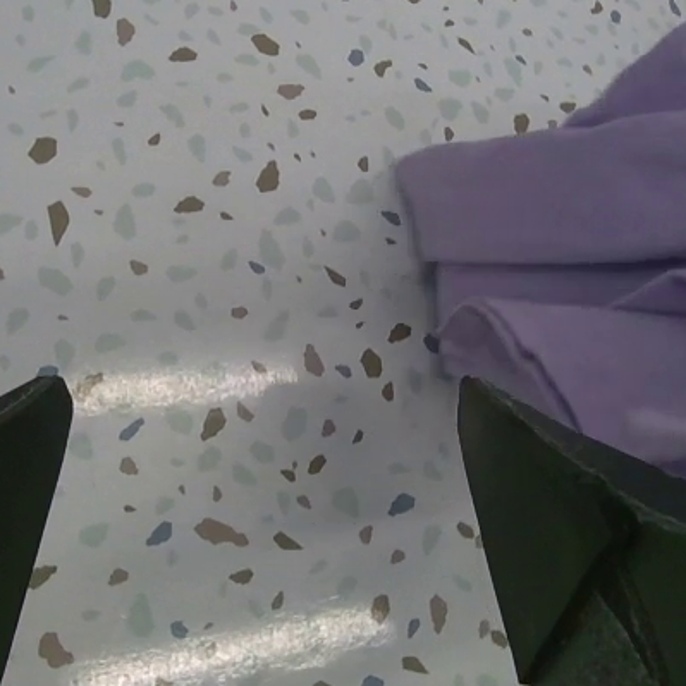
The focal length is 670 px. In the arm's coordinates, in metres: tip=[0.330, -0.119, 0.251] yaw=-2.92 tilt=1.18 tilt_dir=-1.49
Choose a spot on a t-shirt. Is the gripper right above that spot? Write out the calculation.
T-shirt: pixel (631, 258)
Where the gripper would land: (130, 455)
Gap right in the picture: about 0.210 m
Gap up in the picture: about 0.087 m
Picture right, in the arm's axes = (cos(yaw), sin(yaw)) = (cos(-2.92), sin(-2.92)) = (-0.976, -0.220)
Picture up, in the arm's axes = (-sin(yaw), cos(yaw)) = (0.220, -0.976)
Move = gap right * picture right + gap up * picture up = 0.210 * (-0.976, -0.220) + 0.087 * (0.220, -0.976) = (-0.186, -0.131) m
New position = tip + move = (0.330, -0.119) + (-0.186, -0.131) = (0.144, -0.250) m
Distance to move = sqrt((-0.186)^2 + (-0.131)^2) = 0.228 m
Lined up (within 0.02 m)? 0.228 >= 0.02, so no
